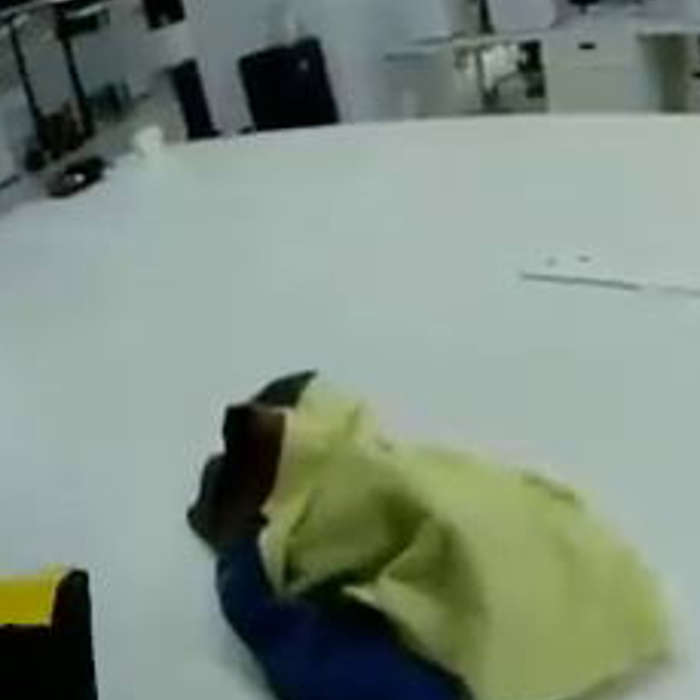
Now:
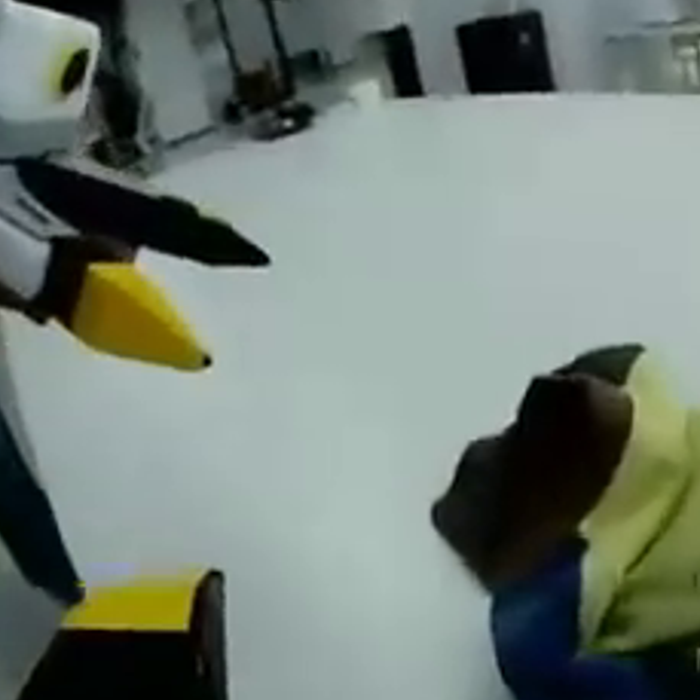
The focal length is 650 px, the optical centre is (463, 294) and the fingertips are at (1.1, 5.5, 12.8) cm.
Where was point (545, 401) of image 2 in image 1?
[232, 424]
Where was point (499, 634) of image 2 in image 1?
[221, 591]
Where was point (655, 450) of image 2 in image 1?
[313, 447]
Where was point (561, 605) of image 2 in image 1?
[252, 564]
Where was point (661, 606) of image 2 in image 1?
[319, 557]
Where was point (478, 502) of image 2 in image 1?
[209, 502]
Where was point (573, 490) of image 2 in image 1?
[249, 484]
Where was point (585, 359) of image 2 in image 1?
[272, 386]
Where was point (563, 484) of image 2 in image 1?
[243, 480]
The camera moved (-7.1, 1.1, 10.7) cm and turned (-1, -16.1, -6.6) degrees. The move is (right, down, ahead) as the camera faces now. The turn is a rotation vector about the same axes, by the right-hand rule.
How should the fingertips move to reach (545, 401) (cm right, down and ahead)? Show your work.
Same point in image 1: (232, 424)
Lens distortion: too large to triangulate
Depth ~ 27.8 cm
Right of the camera = (x - centre x) * depth / focal length = (545 - 463) * 27.8 / 650 = 3.5 cm
Down from the camera = (y - centre y) * depth / focal length = (401 - 294) * 27.8 / 650 = 4.6 cm
From the fingertips = (right, down, depth) - fingertips = (3.5, 4.6, 27.8) - (1.1, 5.5, 12.8) = (2.4, -0.9, 15.0) cm
Between the fingers? no
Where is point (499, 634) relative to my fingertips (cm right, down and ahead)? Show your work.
Same point in image 1: (221, 591)
Lens distortion: too large to triangulate
Depth ~ 22.4 cm
Right of the camera ~ 1.4 cm
Down from the camera ~ 13.0 cm
From the fingertips = (right, down, depth) - fingertips = (1.4, 13.0, 22.4) - (1.1, 5.5, 12.8) = (0.3, 7.5, 9.6) cm
Between the fingers? no
